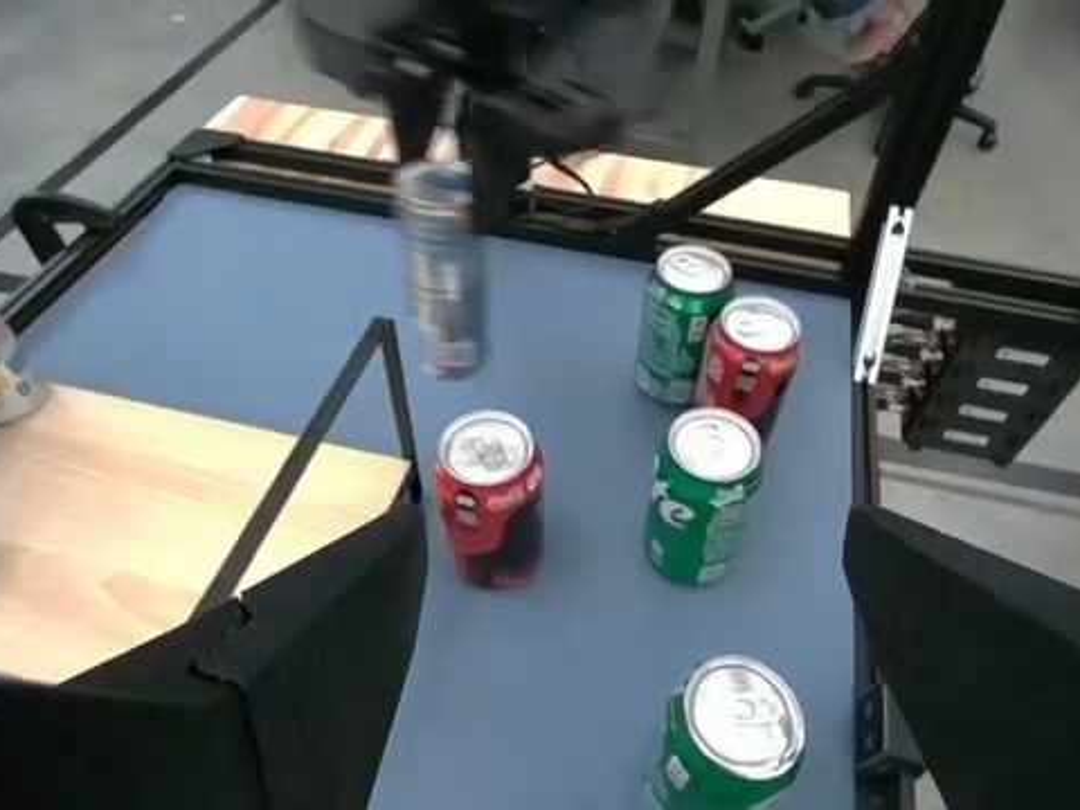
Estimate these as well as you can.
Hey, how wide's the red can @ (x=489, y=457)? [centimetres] 6.0 centimetres
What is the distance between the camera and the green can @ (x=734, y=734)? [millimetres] 327 millimetres
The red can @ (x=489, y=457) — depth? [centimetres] 42.0 centimetres
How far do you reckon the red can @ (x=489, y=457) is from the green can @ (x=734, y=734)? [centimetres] 19.3 centimetres
